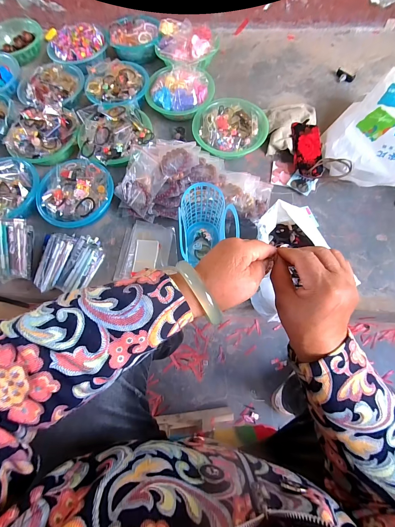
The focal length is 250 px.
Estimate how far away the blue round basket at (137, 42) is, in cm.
99.1
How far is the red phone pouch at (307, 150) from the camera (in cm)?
80.3
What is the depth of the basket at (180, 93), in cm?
87.6
